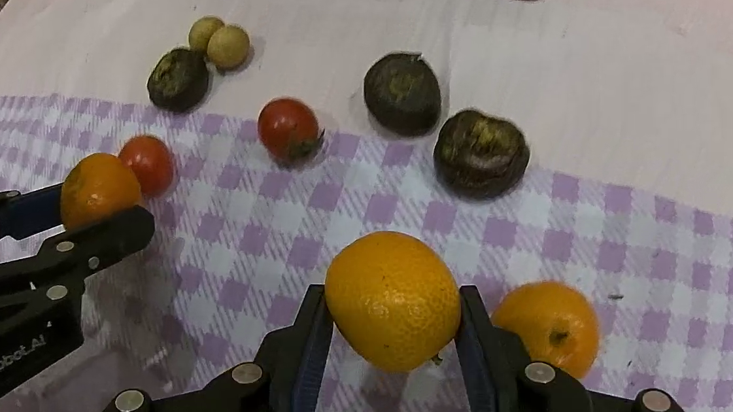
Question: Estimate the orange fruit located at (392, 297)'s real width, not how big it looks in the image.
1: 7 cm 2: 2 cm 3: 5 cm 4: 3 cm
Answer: 4

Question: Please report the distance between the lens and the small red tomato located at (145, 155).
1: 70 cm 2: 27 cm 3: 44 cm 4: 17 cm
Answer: 4

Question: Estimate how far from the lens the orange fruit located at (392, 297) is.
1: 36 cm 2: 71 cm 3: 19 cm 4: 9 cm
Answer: 4

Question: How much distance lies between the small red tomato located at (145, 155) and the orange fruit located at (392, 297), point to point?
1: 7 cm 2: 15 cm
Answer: 2

